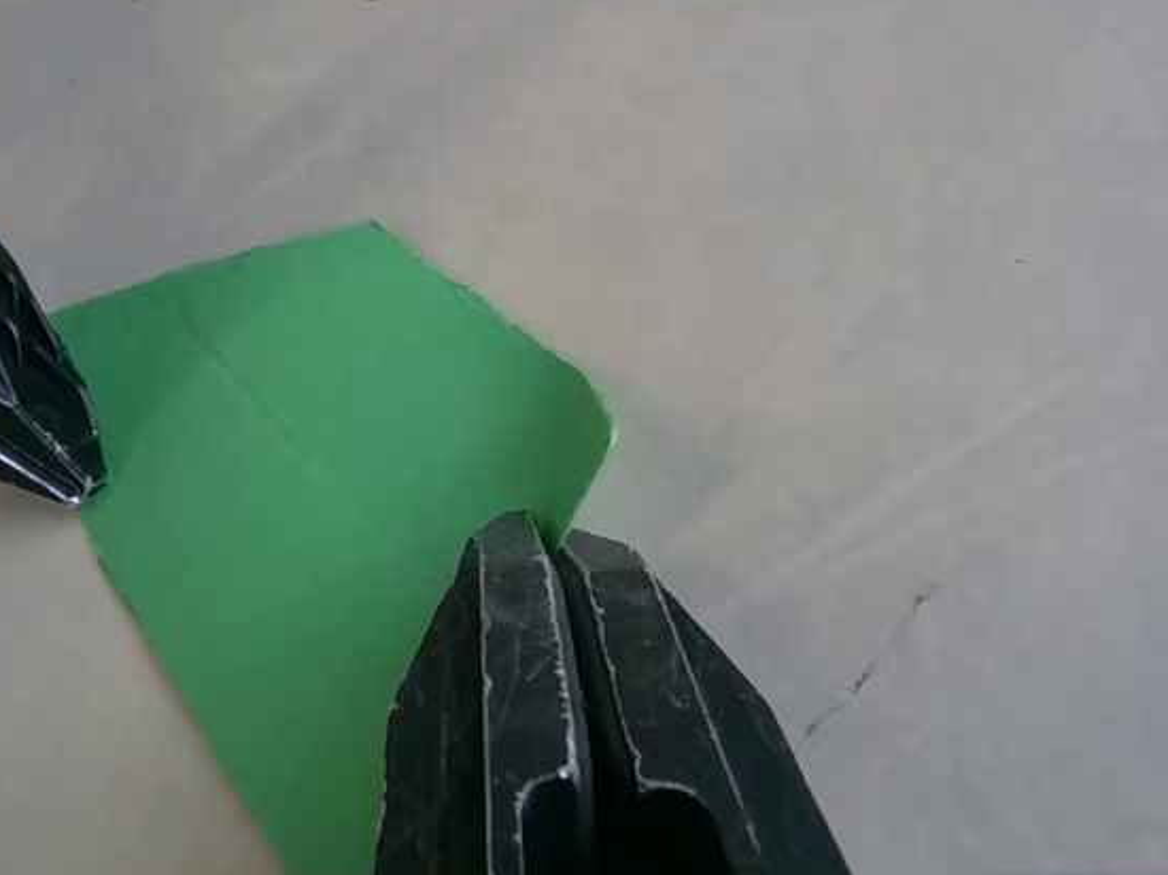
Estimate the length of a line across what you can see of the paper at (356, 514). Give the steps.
Physical size ≈ 7.7 cm
Endpoints: (148, 639), (584, 379)
Apparent size = √((584 - 148)² + (639 - 379)²) = 508 px
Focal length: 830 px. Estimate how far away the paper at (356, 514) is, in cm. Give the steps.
Depth = focal length · physical size / apparent size = 830 · 7.7 / 508 = 12.6 cm
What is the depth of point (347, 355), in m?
0.133
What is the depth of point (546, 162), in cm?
13.6
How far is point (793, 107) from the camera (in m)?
0.121
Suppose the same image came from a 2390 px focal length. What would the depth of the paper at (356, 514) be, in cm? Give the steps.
Depth = focal length · physical size / apparent size = 2390 · 7.7 / 508 = 36.2 cm
